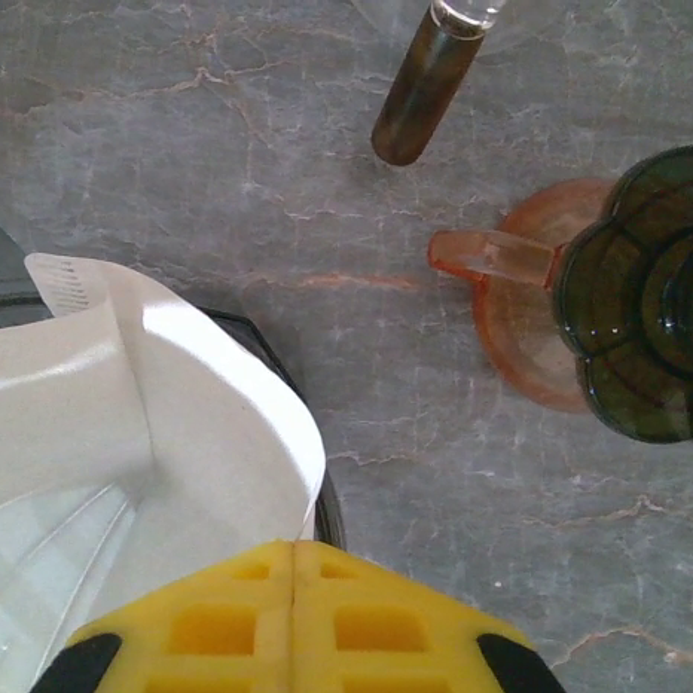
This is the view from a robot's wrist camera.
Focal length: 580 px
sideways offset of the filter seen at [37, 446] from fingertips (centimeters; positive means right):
-6.1
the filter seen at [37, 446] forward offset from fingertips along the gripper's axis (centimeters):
4.3
